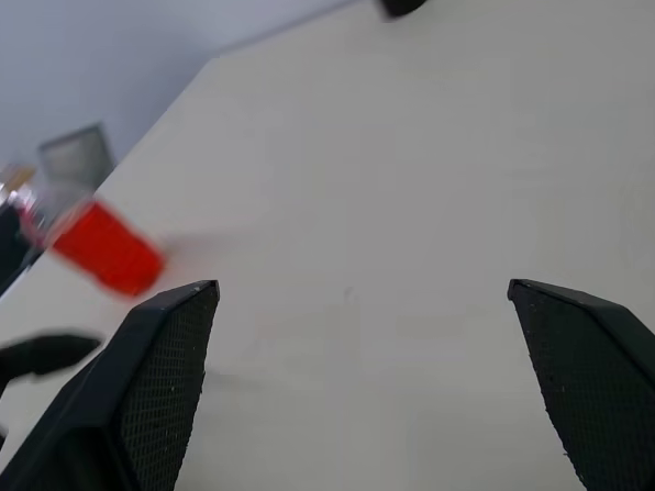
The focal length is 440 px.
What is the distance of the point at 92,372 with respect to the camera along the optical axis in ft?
0.200

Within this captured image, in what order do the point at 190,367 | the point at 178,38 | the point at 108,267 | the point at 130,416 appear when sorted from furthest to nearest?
1. the point at 178,38
2. the point at 108,267
3. the point at 190,367
4. the point at 130,416

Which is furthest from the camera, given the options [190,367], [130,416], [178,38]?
[178,38]

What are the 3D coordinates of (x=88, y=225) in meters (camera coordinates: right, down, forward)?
(-0.211, -0.018, 0.378)

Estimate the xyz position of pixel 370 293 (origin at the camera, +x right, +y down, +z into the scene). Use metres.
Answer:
(0.029, 0.032, 0.287)

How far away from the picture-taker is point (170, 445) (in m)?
0.071

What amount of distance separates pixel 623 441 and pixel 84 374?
8.1 centimetres

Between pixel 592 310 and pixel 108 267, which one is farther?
pixel 108 267

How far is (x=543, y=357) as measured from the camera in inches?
3.54

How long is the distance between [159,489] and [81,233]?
366 mm

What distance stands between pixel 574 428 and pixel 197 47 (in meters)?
0.930

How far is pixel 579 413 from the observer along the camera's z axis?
77 mm

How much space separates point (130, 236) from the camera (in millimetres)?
418

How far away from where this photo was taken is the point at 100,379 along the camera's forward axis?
0.060 meters

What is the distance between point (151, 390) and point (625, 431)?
2.82 inches

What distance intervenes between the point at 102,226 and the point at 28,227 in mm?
60

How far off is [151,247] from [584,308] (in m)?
0.431

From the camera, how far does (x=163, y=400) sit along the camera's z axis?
6.8cm

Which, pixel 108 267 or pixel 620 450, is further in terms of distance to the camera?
pixel 108 267

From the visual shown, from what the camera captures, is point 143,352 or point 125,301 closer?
point 143,352

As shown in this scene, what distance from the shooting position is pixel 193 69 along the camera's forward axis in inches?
35.05

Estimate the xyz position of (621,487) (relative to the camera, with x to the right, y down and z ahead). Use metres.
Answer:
(0.045, 0.037, 0.067)

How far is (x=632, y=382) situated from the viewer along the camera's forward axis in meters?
0.064
